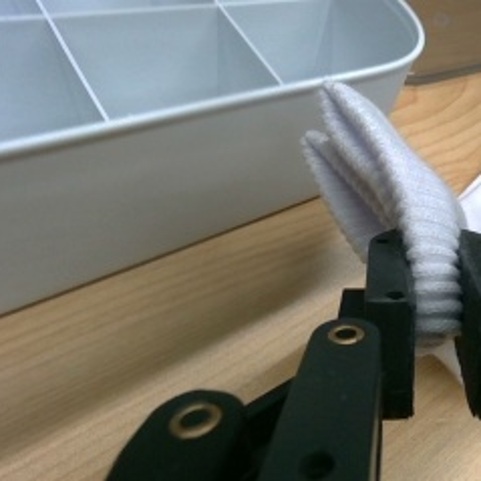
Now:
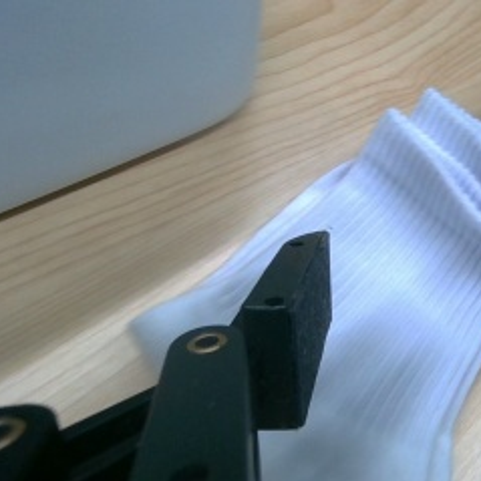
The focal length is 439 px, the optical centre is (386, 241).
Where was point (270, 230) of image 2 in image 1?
hidden
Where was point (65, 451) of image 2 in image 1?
on the gripper
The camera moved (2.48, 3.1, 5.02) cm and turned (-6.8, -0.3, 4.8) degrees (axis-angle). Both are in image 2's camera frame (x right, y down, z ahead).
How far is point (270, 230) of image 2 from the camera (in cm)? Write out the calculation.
Same point in image 1: hidden, so can't triangulate
Estimated depth ≈ 20.7 cm
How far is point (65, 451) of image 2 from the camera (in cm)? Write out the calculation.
Same point in image 1: it moves with the camera, so can't triangulate
Estimated depth ≈ 6.1 cm
